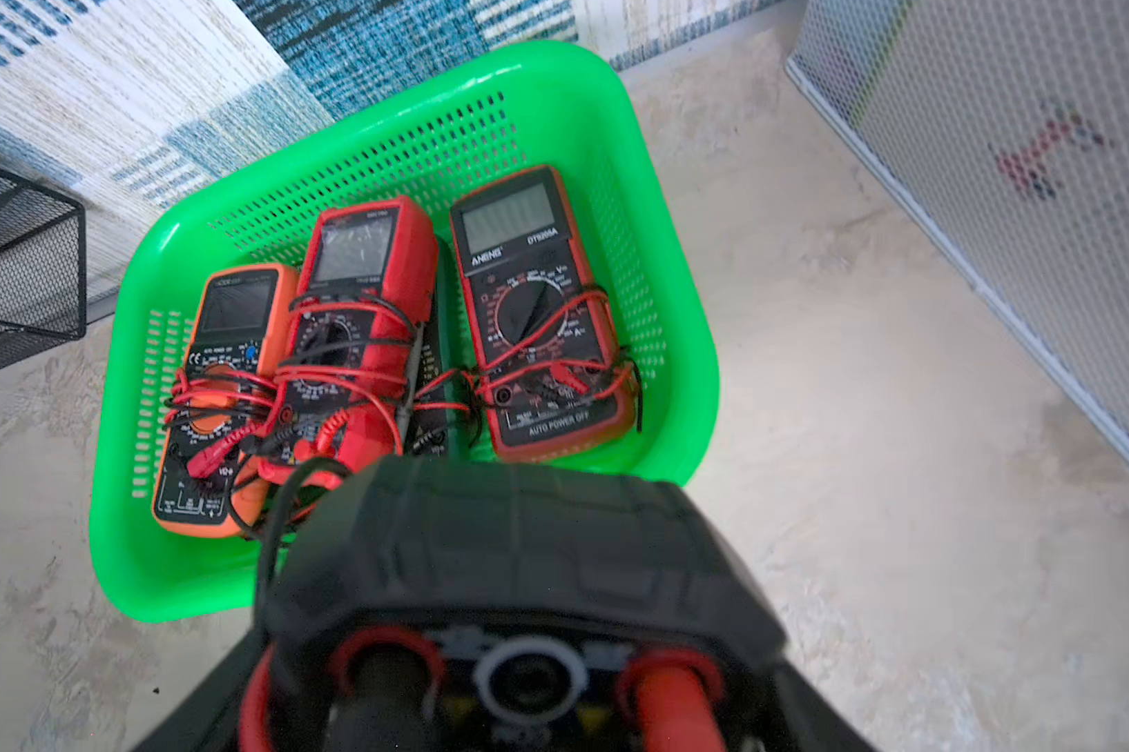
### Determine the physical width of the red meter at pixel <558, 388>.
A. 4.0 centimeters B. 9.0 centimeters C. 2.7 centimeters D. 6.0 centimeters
B. 9.0 centimeters

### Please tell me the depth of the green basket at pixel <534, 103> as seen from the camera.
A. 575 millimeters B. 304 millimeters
B. 304 millimeters

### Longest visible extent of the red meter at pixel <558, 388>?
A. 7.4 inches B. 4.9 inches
A. 7.4 inches

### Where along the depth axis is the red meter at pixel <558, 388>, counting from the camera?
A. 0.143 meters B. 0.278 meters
B. 0.278 meters

